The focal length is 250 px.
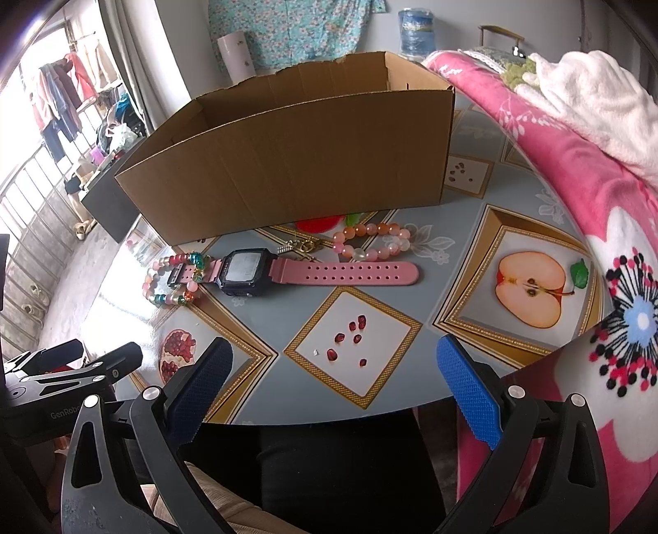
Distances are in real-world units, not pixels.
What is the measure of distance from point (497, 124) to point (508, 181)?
0.479 feet

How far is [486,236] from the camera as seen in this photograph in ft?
0.549

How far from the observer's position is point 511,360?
118 mm

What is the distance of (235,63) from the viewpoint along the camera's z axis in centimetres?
125.7

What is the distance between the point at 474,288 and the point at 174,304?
23.6cm

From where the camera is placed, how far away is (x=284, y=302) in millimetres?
171

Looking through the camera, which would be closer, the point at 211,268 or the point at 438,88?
the point at 438,88

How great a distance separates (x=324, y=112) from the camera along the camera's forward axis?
124 mm

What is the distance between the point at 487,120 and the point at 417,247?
10.33 inches

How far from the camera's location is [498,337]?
0.128 m

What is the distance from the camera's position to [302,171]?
0.527 ft

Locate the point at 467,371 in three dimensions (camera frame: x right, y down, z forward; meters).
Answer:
(0.048, 0.037, 0.077)

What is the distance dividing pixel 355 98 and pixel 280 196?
0.091 meters

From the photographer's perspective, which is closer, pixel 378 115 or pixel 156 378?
pixel 378 115

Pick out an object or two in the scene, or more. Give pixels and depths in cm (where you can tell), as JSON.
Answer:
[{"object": "round table", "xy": [472, 263], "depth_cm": 15.9}, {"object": "open cardboard box", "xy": [296, 160], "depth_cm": 15.2}, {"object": "multicoloured bead bracelet", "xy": [158, 283]}, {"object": "small gold trinket", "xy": [302, 246], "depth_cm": 19.4}, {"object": "pink-strapped digital watch", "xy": [246, 270], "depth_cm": 17.4}, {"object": "pink floral blanket", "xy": [576, 173]}]

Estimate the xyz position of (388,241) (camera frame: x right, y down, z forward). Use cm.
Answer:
(3.8, -2.0, 18.3)

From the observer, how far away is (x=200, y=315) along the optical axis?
17.6 centimetres

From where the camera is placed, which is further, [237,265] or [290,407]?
[237,265]
